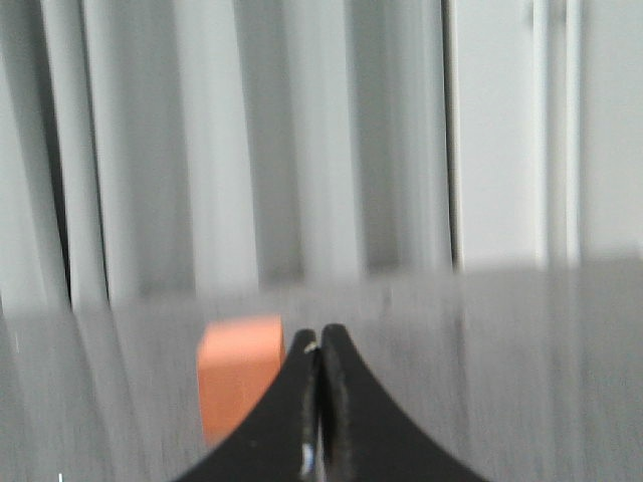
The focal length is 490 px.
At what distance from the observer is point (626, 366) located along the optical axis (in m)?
0.41

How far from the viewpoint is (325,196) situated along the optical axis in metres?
0.75

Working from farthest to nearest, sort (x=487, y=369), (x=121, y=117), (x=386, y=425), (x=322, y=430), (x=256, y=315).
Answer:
(x=121, y=117)
(x=256, y=315)
(x=487, y=369)
(x=322, y=430)
(x=386, y=425)

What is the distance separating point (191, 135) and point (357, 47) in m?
0.27

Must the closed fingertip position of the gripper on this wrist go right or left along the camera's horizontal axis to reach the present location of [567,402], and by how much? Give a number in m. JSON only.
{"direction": "right", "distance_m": 0.178}

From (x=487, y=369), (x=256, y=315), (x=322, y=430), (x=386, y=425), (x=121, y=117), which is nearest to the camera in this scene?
(x=386, y=425)

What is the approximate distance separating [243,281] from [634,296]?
512 mm

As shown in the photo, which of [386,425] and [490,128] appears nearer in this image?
[386,425]

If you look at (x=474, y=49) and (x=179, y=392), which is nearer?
(x=179, y=392)

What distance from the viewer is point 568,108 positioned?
28.33 inches

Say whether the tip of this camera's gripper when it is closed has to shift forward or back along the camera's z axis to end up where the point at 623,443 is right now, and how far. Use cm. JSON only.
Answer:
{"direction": "forward", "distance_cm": 19.4}

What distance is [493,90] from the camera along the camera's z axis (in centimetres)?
72.0

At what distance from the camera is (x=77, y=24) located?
2.225 ft

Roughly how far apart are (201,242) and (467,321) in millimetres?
411

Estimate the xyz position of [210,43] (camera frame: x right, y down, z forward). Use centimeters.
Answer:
(-15.0, -25.9, 69.3)

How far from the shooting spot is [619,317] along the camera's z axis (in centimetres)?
51.0

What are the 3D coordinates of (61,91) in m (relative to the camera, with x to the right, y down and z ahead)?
(-0.351, -0.189, 0.684)

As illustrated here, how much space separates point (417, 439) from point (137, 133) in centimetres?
71.9

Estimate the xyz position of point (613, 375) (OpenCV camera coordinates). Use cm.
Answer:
(23.4, 11.6, 39.6)

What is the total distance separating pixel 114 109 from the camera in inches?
27.27

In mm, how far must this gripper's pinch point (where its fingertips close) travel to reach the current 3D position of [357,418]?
41

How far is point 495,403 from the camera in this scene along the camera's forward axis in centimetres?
37.0

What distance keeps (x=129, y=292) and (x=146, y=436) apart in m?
0.41

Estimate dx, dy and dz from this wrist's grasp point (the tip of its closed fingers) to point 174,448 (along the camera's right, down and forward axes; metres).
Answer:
(-0.105, 0.123, 0.236)

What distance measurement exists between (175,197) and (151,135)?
0.10 meters

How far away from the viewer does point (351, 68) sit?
0.71m
